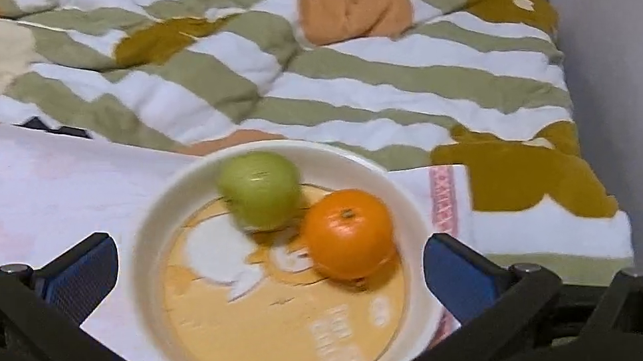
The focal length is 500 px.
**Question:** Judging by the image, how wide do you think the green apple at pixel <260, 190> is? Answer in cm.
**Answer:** Maybe 5.4 cm.

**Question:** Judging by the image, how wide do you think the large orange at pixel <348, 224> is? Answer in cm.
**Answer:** Maybe 5.6 cm.

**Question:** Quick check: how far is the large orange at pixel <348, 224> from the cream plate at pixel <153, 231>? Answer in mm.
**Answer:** About 127 mm, straight-line.

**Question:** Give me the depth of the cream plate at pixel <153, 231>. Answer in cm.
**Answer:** 32.0 cm from the camera.

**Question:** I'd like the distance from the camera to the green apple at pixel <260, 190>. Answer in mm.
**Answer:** Its depth is about 316 mm.

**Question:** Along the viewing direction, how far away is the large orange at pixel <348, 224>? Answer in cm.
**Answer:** Maybe 29.1 cm.

